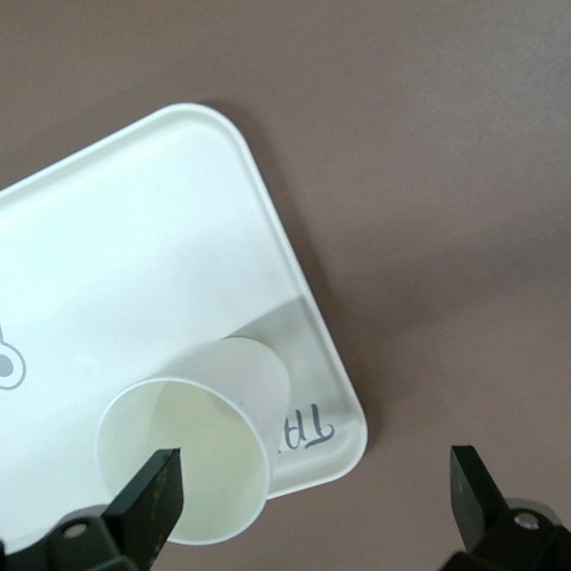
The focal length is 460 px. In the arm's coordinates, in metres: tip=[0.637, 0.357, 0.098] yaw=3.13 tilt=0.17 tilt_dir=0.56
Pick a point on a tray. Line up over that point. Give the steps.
Tray: pixel (142, 250)
Where the gripper would land: (350, 358)
Error right in the image ≈ -0.115 m
Error up in the image ≈ 0.062 m
Image right, in the arm's axes = (cos(yaw), sin(yaw)) = (cos(3.13), sin(3.13)) = (-1.000, 0.012)
Image up, in the arm's axes = (-sin(yaw), cos(yaw)) = (-0.012, -1.000)
Move = error right * image right + error up * image up = -0.115 * (-1.000, 0.012) + 0.062 * (-0.012, -1.000) = (0.114, -0.063) m
Goal = tip + move = (0.637, 0.357) + (0.114, -0.063) = (0.751, 0.294) m
Length of the move = sqrt(0.114^2 + (-0.063)^2) = 0.130 m
Lined up before the move (within 0.02 m)? 0.130 >= 0.02, so no
